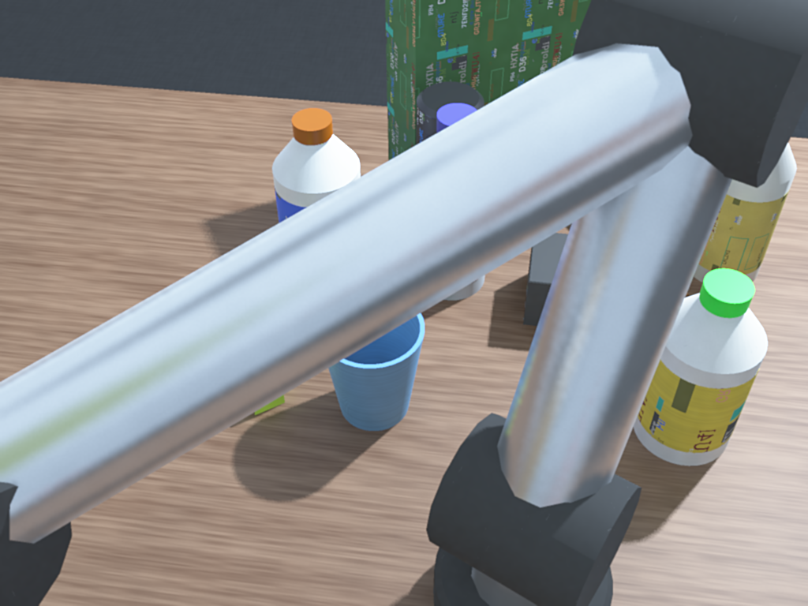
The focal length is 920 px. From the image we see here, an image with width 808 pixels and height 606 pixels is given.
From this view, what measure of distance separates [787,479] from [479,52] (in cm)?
40.0

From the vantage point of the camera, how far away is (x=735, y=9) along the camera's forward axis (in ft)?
1.190

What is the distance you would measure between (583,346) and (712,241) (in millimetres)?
353

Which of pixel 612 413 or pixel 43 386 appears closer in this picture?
pixel 43 386

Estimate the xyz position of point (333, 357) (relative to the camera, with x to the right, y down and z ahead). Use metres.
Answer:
(-0.028, 0.021, 0.365)

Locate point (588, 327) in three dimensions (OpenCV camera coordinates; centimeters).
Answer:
(8.5, 1.1, 42.4)

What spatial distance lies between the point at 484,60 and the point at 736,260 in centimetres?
26.0

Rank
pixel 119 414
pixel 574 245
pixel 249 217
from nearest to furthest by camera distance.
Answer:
pixel 119 414 < pixel 574 245 < pixel 249 217

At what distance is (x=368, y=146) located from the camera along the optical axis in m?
0.899

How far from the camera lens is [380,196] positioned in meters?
0.359

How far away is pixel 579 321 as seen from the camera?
0.425 metres

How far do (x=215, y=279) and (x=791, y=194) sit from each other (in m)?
0.657

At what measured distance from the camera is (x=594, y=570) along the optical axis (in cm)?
45.9

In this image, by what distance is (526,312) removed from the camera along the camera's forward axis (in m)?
0.719

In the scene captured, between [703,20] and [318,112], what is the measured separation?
1.232 feet

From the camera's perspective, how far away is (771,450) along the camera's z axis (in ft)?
2.113

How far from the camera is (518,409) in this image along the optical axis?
0.462 metres

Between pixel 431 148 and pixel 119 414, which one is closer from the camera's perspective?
pixel 119 414

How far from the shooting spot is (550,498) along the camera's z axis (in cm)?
45.7

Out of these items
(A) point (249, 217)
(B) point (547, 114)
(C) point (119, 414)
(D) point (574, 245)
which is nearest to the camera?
(C) point (119, 414)

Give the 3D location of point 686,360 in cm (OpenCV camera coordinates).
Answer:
(17.5, 3.6, 57.2)

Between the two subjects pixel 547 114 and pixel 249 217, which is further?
pixel 249 217

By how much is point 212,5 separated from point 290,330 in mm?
2385
